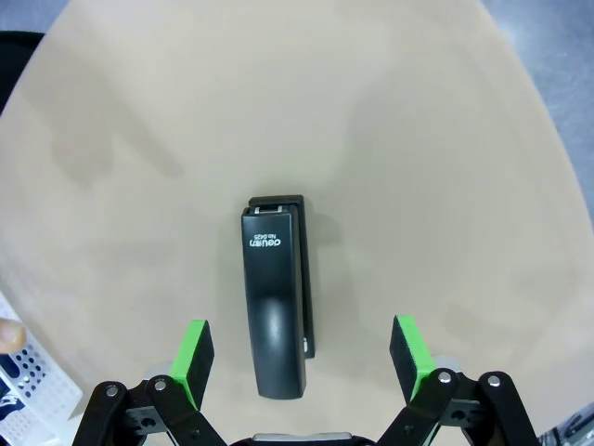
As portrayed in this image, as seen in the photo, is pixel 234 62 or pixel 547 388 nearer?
pixel 234 62

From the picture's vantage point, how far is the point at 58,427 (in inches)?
9.80

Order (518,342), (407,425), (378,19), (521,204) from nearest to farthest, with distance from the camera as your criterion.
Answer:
(407,425)
(378,19)
(521,204)
(518,342)

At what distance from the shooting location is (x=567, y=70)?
2.507 feet

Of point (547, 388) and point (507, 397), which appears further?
point (547, 388)

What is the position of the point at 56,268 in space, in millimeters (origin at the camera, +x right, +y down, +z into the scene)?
(-218, 34, 248)

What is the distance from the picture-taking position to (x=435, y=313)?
0.21 m

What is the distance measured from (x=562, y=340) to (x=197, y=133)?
12.66 inches

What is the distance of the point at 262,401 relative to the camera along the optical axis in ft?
0.87

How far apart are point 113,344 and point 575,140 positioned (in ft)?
4.38

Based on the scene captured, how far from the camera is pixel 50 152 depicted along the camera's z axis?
210 millimetres

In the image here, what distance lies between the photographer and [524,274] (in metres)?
0.20

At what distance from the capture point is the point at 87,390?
30.9cm

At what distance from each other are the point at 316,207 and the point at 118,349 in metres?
0.23

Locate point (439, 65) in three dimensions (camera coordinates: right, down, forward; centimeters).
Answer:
(8.0, -9.3, 16.2)

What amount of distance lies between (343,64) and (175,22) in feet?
0.35

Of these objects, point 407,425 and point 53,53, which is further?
point 53,53

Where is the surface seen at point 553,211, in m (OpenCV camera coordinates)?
(0.171, -0.013, 0.179)

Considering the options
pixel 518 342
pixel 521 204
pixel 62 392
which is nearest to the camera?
pixel 521 204

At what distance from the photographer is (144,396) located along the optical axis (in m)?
0.09

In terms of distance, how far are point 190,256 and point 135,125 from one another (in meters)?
0.10

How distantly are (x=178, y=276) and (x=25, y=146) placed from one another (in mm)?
179

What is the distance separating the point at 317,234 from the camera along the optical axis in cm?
20.6
